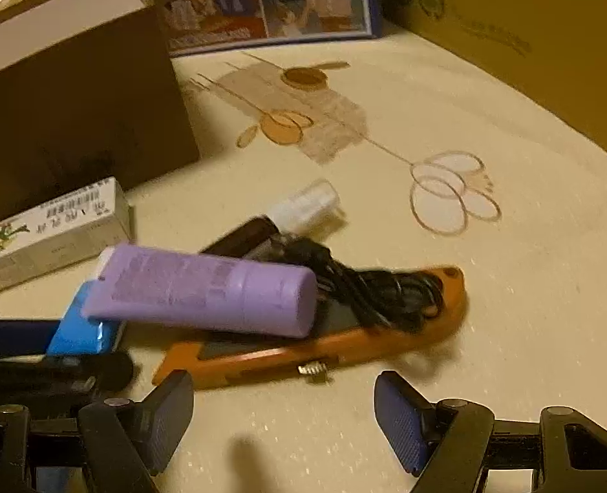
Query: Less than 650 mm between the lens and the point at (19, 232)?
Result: Yes.
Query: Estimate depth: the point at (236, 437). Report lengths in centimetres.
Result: 19.3 cm.
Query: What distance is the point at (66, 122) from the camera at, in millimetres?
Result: 269 mm.
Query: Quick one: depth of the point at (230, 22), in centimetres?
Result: 43.9 cm.
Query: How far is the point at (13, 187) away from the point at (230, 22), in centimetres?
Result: 27.2 cm.
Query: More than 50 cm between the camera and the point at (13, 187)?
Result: No.
